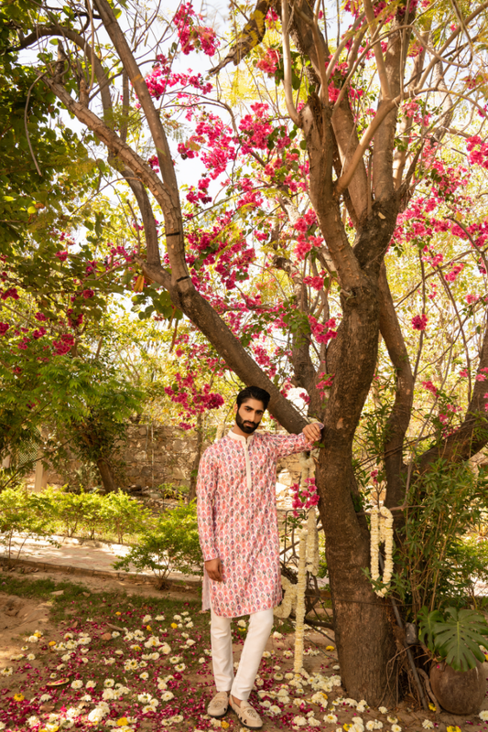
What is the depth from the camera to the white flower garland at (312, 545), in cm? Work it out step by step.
Edge pixels: (312, 506), (312, 575)
Physical span parallel to the image plane ≈ 37.1 cm
Span in the image = 575 - 506 = 69 px
Focal length ≈ 520 px
Depth = focal length · physical span / span in the image = 520 · 37.1 / 69 = 279.6 cm
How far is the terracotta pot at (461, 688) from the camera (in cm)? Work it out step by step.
Edge pixels: (430, 685), (486, 685)
Physical span parallel to the image plane ≈ 27.0 cm
Span in the image = 486 - 430 = 56 px
Depth = focal length · physical span / span in the image = 520 · 27.0 / 56 = 250.7 cm
